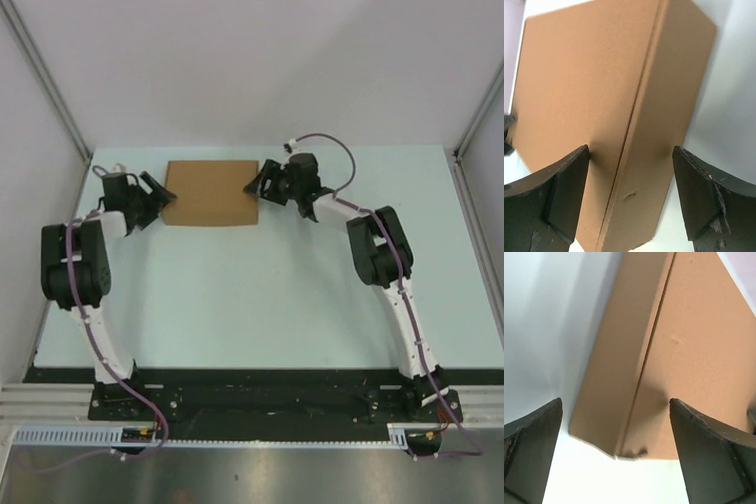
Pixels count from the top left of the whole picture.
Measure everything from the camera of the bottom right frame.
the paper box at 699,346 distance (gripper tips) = 8.1 centimetres.
